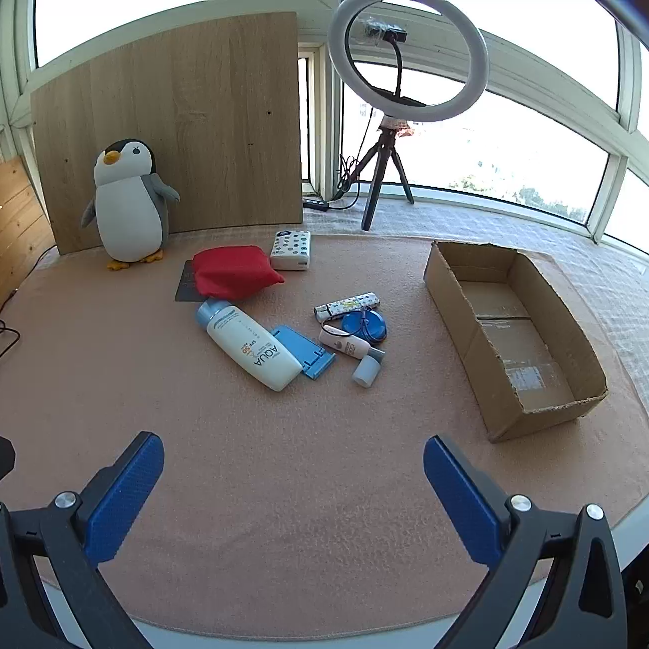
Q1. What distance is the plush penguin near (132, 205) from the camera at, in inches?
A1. Somewhere near 15.2 inches.

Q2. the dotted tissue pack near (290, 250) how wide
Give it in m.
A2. 0.054 meters, roughly.

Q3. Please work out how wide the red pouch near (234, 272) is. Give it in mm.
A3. 94 millimeters or so.

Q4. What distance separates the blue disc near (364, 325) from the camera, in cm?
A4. It's roughly 33.8 centimeters from the lens.

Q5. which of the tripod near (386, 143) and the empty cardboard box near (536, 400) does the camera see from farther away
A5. Farther: the tripod

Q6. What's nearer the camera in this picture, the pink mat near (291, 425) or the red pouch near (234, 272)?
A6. It's the pink mat.

